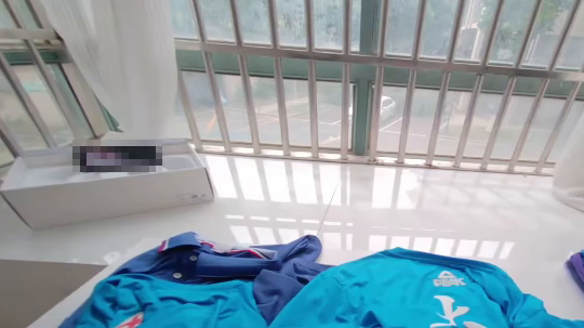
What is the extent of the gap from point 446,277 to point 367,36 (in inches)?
36.03

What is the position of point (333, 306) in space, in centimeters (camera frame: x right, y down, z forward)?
(4.9, 24.7, 41.5)

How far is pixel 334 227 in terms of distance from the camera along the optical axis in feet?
4.752

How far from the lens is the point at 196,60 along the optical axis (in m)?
1.256

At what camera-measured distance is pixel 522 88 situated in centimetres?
92.3

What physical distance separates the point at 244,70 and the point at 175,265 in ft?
2.721

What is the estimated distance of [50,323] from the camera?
482 millimetres

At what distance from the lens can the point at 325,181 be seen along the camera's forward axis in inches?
50.40

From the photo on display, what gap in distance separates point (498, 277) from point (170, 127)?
44.11 inches

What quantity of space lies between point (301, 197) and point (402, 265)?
2.913 ft

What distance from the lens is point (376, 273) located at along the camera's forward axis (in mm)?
484

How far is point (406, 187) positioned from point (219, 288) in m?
0.903

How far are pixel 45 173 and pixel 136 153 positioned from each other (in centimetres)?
21.6

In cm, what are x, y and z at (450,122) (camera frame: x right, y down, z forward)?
(50.6, -18.6, 103.5)

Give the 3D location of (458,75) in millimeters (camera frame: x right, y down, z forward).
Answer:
(487, -350, 964)

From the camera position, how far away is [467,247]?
1275mm

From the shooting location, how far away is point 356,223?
4.622 ft

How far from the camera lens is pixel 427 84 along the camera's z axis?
39.43 inches
